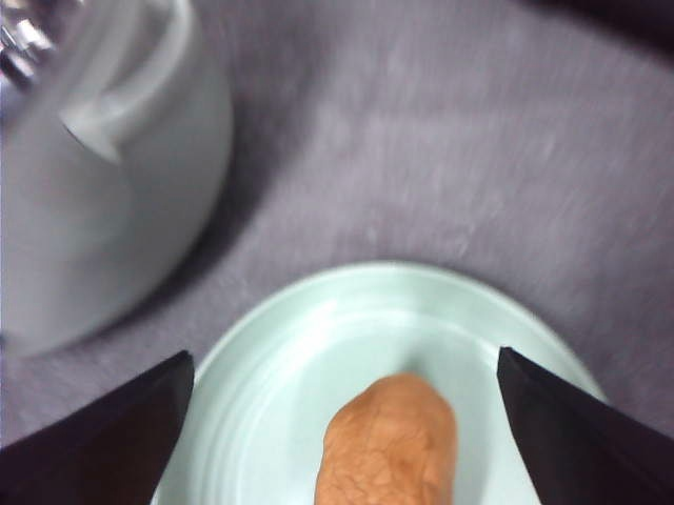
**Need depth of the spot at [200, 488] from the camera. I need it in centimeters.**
About 22.4 cm from the camera.

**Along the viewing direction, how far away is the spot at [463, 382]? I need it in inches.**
Looks like 8.8 in.

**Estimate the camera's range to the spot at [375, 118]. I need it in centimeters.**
Close to 29.9 cm.

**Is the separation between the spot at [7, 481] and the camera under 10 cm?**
yep

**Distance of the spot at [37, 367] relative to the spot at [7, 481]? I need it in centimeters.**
About 25.2 cm, straight-line.

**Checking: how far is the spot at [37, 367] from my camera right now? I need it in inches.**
Roughly 11.0 in from the viewpoint.

